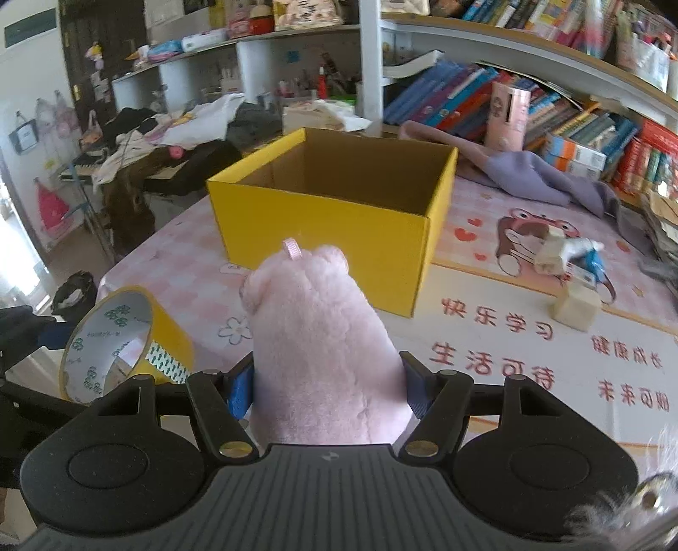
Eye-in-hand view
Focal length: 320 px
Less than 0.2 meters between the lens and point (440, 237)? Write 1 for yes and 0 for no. 0
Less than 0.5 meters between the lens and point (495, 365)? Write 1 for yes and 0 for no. 1
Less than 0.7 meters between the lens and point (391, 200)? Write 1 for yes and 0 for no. 1
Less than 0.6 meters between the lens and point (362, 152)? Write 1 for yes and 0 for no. 1
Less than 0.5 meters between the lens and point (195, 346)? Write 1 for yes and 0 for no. 1
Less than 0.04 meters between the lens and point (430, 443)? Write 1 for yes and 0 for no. 0
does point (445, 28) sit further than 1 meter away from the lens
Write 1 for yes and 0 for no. 0
